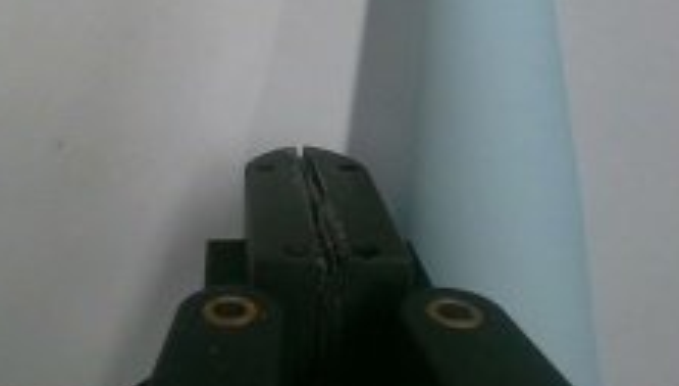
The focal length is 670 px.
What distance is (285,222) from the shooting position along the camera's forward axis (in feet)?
0.271

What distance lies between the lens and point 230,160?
4.61 inches

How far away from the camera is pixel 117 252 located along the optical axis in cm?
10.9

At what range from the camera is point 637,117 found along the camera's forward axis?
0.440 ft

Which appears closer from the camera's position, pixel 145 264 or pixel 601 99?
pixel 145 264

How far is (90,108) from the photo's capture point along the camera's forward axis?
0.114 metres

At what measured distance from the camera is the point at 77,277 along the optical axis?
0.352 feet

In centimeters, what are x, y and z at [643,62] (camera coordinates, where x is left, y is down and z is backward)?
(-5.8, -2.5, -13.7)

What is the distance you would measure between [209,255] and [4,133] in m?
0.052

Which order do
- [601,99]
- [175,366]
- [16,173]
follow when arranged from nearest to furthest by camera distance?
[175,366]
[16,173]
[601,99]

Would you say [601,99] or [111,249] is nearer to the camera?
[111,249]

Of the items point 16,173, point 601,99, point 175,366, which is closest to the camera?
point 175,366

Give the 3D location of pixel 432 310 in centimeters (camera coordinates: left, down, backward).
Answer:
(-1.0, 1.3, -7.5)

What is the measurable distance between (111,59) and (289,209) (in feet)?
0.180

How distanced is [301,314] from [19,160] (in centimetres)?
6.4

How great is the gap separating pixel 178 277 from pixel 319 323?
0.041 metres

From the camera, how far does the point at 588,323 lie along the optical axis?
0.121 m

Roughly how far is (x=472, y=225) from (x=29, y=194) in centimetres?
7.3

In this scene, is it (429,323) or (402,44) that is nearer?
(429,323)

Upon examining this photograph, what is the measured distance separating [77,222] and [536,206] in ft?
0.250

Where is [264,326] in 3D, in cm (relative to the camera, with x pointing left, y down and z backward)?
(0.8, 1.4, -6.9)

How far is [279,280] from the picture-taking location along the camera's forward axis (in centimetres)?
7.7

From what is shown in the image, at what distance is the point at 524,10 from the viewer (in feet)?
0.410
